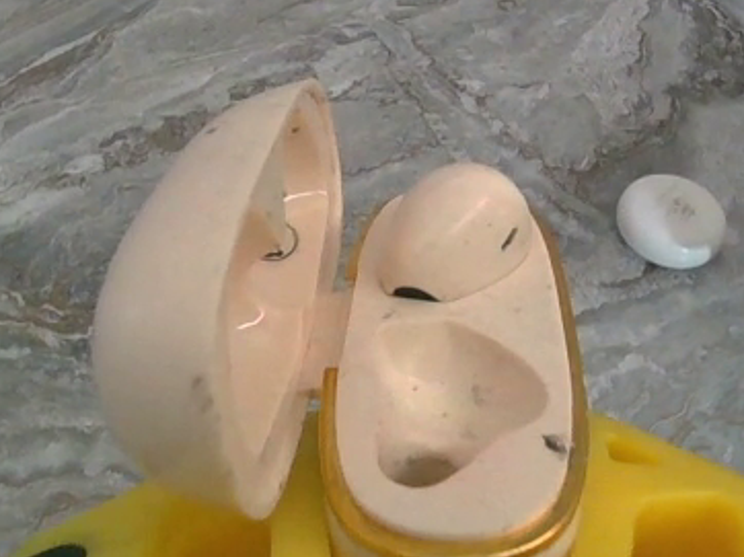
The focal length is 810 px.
(1) width of the earbud near (x=461, y=229) in cm? Use a full sentence.
Solution: Measured across, the earbud near (x=461, y=229) comes to 1.7 cm.
(2) Calculate the distance from the lid near (x=210, y=321) to the earbud near (x=461, y=229). Report lengths in cm. Use a full sentence.
Solution: A straight line from the lid near (x=210, y=321) to the earbud near (x=461, y=229) would be 3.2 cm long.
